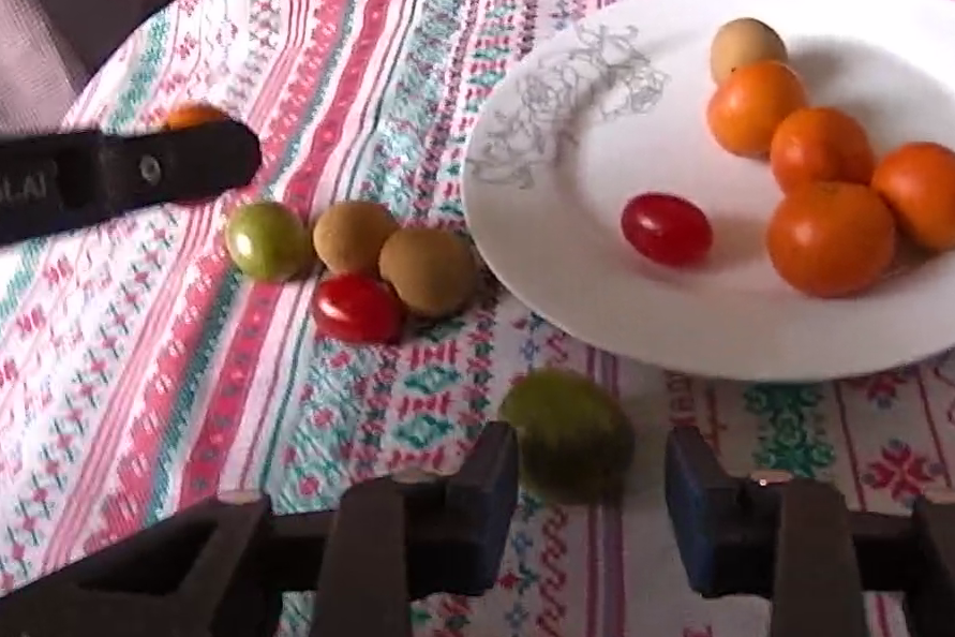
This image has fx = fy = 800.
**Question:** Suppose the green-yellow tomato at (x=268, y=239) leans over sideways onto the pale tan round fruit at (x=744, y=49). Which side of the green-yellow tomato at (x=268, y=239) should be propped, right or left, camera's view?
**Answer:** right

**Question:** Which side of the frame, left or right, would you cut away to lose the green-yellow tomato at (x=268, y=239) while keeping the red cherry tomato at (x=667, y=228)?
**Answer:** left

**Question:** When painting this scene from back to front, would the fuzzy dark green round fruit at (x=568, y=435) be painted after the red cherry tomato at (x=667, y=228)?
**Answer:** yes

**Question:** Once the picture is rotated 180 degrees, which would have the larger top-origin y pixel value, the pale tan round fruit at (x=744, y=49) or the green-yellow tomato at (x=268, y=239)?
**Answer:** the pale tan round fruit

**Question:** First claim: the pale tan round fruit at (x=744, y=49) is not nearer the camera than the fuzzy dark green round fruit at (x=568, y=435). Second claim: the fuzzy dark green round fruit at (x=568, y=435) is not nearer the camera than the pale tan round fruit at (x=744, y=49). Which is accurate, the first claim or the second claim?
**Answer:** the first claim

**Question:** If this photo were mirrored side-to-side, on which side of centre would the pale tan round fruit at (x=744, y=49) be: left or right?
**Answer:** left

